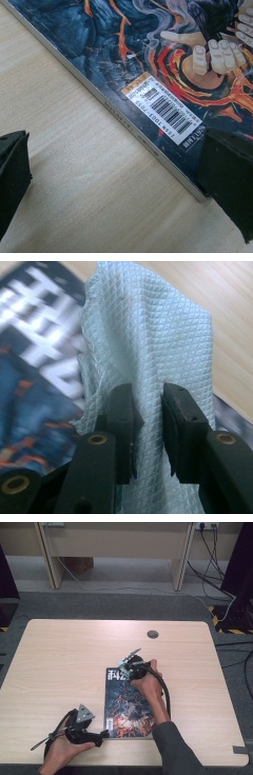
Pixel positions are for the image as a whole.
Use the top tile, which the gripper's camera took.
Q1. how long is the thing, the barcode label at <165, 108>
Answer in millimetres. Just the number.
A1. 39

